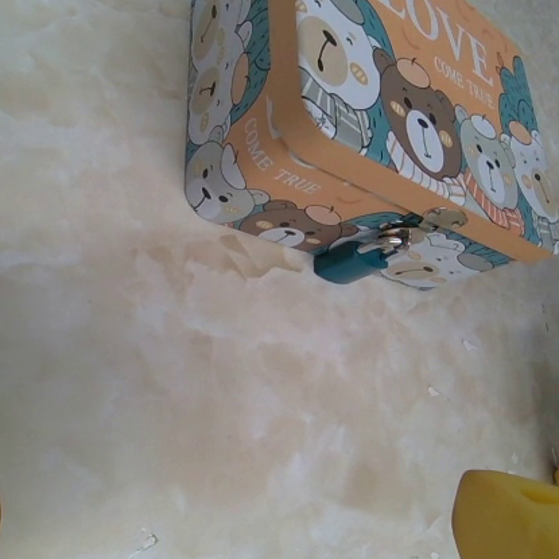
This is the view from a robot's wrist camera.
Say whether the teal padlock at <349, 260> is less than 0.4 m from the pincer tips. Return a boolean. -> true
